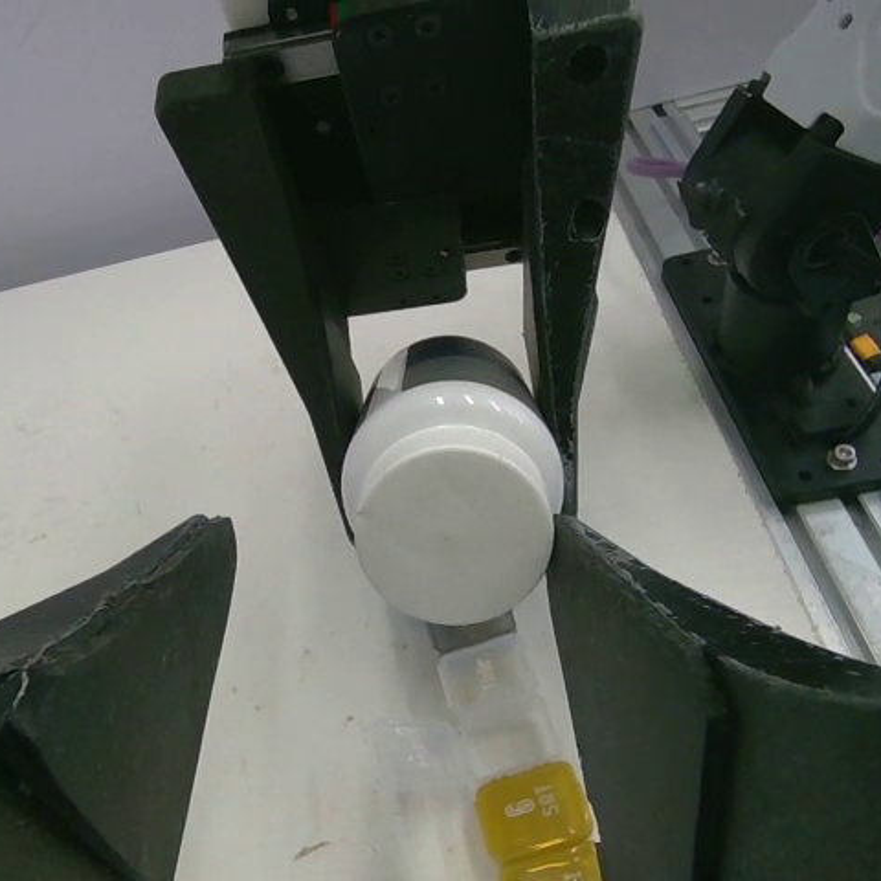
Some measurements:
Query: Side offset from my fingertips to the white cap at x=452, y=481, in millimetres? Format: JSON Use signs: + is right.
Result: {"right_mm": 12}
